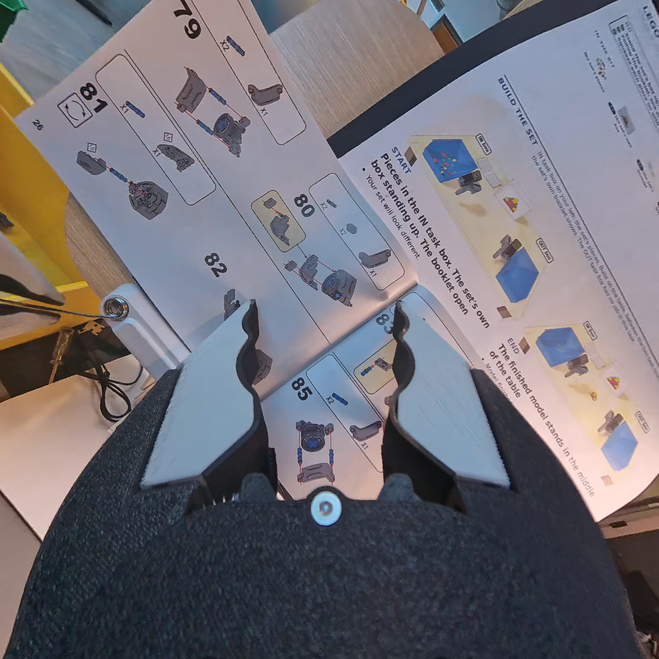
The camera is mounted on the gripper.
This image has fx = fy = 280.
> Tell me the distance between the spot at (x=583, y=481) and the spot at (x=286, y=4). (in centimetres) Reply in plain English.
The 3D distance between the spot at (x=583, y=481) and the spot at (x=286, y=4) comes to 494.9 centimeters.
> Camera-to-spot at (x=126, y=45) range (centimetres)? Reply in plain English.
The distance from the camera to the spot at (x=126, y=45) is 13.1 centimeters.
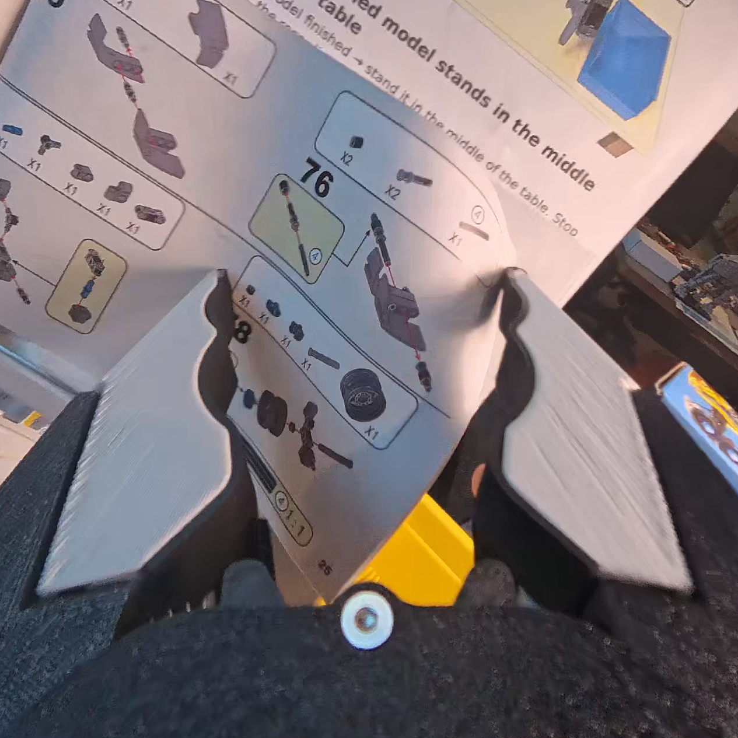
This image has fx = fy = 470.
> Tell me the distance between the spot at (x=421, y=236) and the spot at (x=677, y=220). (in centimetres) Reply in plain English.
The 3D distance between the spot at (x=421, y=236) and the spot at (x=677, y=220) comes to 204.5 centimeters.
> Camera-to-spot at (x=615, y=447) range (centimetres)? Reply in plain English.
The distance from the camera to the spot at (x=615, y=447) is 7.9 centimeters.
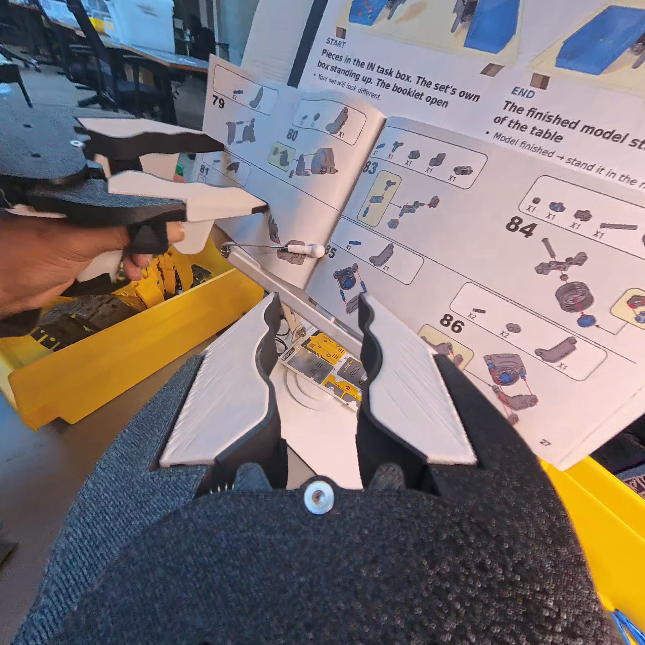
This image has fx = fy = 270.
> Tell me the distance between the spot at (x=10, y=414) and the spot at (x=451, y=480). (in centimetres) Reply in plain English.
The 3D distance between the spot at (x=10, y=414) and the spot at (x=451, y=480) comes to 39.5 centimeters.
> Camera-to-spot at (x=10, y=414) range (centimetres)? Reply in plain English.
The distance from the camera to the spot at (x=10, y=414) is 26.4 centimeters.
